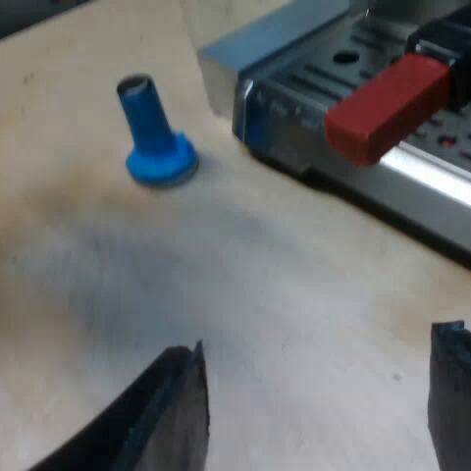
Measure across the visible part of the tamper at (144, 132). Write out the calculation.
Actual size ≈ 7.4 cm
Endpoints: (117, 87), (176, 183)
Size in the image = sqrt((176 - 117)^2 + (183 - 87)^2) = 113 px
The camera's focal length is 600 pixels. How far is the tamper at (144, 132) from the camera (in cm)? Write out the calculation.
Depth = focal length * actual size / size in the image = 600 * 7.4 / 113 = 39.3 cm
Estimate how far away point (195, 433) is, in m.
0.108
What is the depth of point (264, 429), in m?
0.294
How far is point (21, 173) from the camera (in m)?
0.464
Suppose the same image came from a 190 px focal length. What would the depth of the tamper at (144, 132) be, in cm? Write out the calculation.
Depth = focal length * actual size / size in the image = 190 * 7.4 / 113 = 12.4 cm
